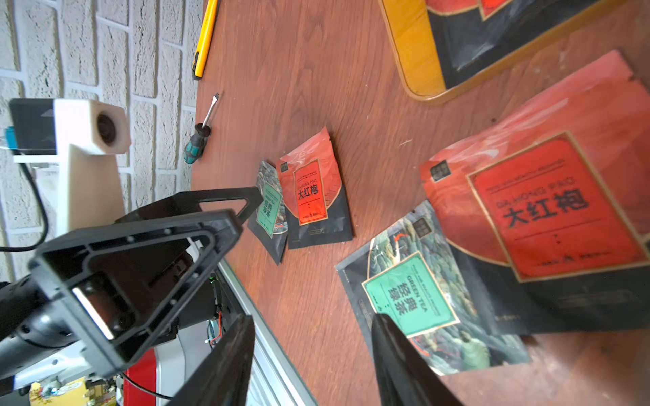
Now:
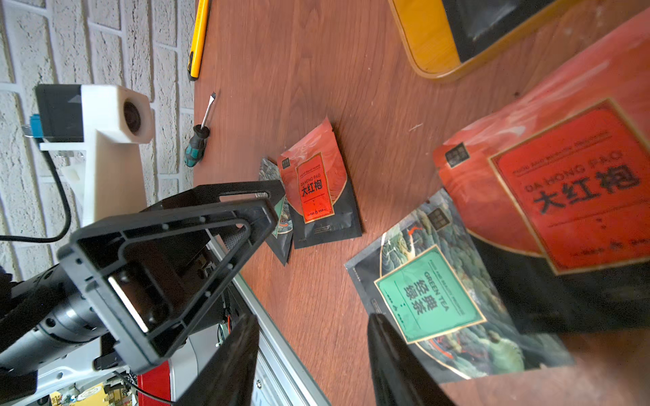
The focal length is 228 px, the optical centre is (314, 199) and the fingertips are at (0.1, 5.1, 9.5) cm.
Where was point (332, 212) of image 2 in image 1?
[325, 216]
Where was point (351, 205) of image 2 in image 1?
[344, 210]
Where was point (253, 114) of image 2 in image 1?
[255, 117]
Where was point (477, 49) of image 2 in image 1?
[460, 78]
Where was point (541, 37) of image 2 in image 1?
[515, 73]
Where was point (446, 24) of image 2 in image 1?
[434, 53]
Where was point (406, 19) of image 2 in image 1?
[400, 45]
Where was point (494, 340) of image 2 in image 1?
[466, 340]
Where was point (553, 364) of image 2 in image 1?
[513, 361]
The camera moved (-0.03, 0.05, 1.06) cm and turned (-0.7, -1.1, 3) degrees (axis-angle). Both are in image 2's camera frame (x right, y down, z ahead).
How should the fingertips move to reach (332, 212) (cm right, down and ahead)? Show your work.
Match in image 1: (325, 216)
Lens distortion: small
With the camera's turn undone = (325, 216) rotated by (0.7, 1.1, -3) degrees = (330, 213)
Shift in x = 330 - 332 = -2 px, too small to triangulate
Estimated depth ≈ 18.5 cm
Right of the camera = (x - centre x) × depth / focal length = (332 - 314) × 18.5 / 228 = 1.5 cm
Down from the camera = (y - centre y) × depth / focal length = (212 - 199) × 18.5 / 228 = 1.1 cm
From the fingertips = (right, down, depth) - fingertips = (1.5, 1.1, 18.5) - (0.1, 5.1, 9.5) = (1.4, -4.0, 9.0) cm
Would the fingertips close on that exact spot? no
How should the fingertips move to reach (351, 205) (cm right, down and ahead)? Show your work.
Match in image 1: (344, 210)
Lens distortion: small
With the camera's turn undone = (344, 210) rotated by (0.7, 1.1, -3) degrees = (349, 206)
Shift in x = 349 - 351 = -2 px, too small to triangulate
Estimated depth ≈ 17.0 cm
Right of the camera = (x - centre x) × depth / focal length = (351 - 314) × 17.0 / 228 = 2.8 cm
Down from the camera = (y - centre y) × depth / focal length = (205 - 199) × 17.0 / 228 = 0.4 cm
From the fingertips = (right, down, depth) - fingertips = (2.8, 0.4, 17.0) - (0.1, 5.1, 9.5) = (2.7, -4.7, 7.5) cm
Would the fingertips close on that exact spot? no
